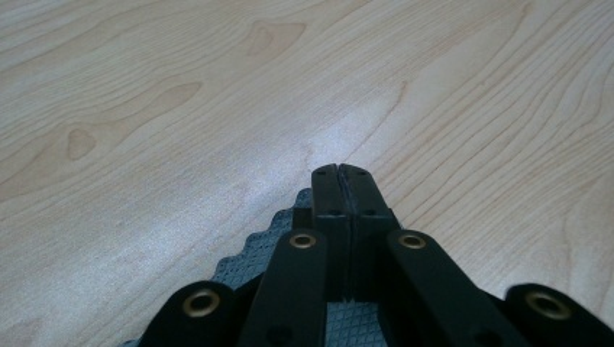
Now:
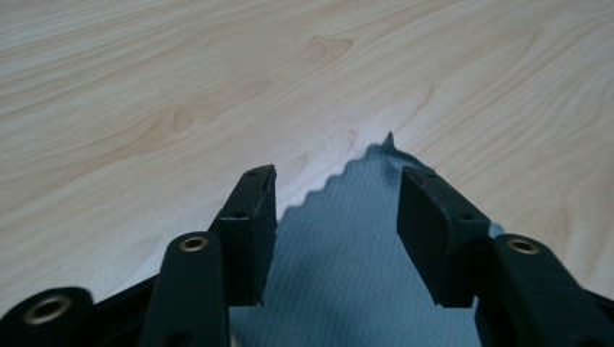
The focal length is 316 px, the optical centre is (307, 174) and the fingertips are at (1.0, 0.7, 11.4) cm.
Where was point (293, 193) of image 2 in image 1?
[228, 239]
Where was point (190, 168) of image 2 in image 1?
[90, 211]
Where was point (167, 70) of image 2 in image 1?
[60, 73]
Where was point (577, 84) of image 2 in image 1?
[573, 71]
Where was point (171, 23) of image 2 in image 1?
[67, 7]
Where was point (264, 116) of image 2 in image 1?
[191, 132]
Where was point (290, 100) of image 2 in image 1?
[225, 109]
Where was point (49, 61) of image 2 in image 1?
out of view
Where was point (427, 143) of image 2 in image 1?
[401, 158]
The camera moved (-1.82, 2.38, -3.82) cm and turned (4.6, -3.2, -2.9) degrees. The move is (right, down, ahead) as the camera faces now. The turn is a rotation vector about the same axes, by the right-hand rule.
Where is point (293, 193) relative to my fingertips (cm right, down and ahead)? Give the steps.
Same point in image 1: (228, 239)
Lens distortion: small
Without the rotation = (228, 239) rotated by (-4.6, 3.2, 2.9) degrees = (241, 261)
Shift in y = 261 - 193 = 68 px
Pixels from centre = 261 - 174 = 87 px
Depth = (focal length * move down - pixels from centre * move ahead) / shift = (316 * 2.38 - 87 * (-3.82)) / 68 = (752.08 - (-332.34)) / 68 = 1084.42 / 68 = 15.9 cm
Right of the camera = (x - centre x) * depth / focal length = (293 - 307) * 15.9 / 316 = -0.7 cm
Down from the camera = (y - centre y) * depth / focal length = (193 - 174) * 15.9 / 316 = 1.0 cm
From the fingertips = (right, down, depth) - fingertips = (-0.7, 1.0, 15.9) - (1.0, 0.7, 11.4) = (-1.7, 0.3, 4.5) cm
Between the fingers? no
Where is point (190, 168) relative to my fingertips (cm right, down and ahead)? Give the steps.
Same point in image 1: (90, 211)
Lens distortion: small
Without the rotation = (90, 211) rotated by (-4.6, 3.2, 2.9) degrees = (111, 225)
Shift in x = 111 - 190 = -79 px
Pixels from centre = 111 - 307 = -196 px
Depth = (focal length * move right - pixels from centre * move ahead) / shift = (316 * (-1.82) - (-196) * (-3.82)) / (-79) = (-575.12 - 748.72) / (-79) = -1323.84 / (-79) = 16.8 cm
Right of the camera = (x - centre x) * depth / focal length = (190 - 307) * 16.8 / 316 = -6.2 cm
Down from the camera = (y - centre y) * depth / focal length = (168 - 174) * 16.8 / 316 = -0.3 cm
From the fingertips = (right, down, depth) - fingertips = (-6.2, -0.3, 16.8) - (1.0, 0.7, 11.4) = (-7.2, -1.0, 5.4) cm
Between the fingers? no
